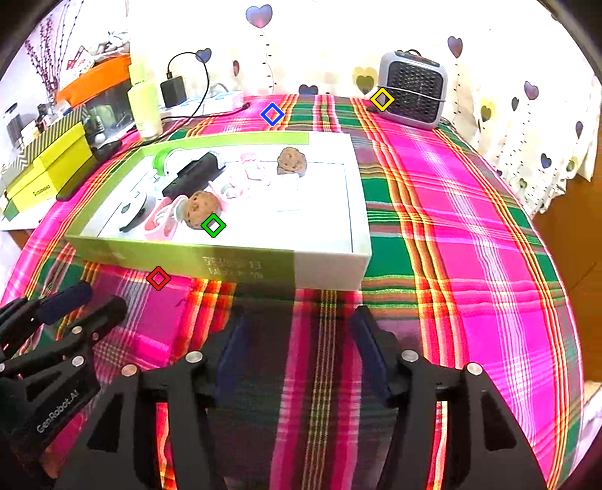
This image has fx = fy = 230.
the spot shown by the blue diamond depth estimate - 13.1 inches.
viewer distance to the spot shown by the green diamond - 6.6 inches.
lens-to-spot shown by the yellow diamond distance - 11.9 inches.
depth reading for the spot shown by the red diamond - 5.5 inches.
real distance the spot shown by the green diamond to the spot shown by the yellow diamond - 13.2 inches.
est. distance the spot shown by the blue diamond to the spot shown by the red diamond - 12.5 inches.
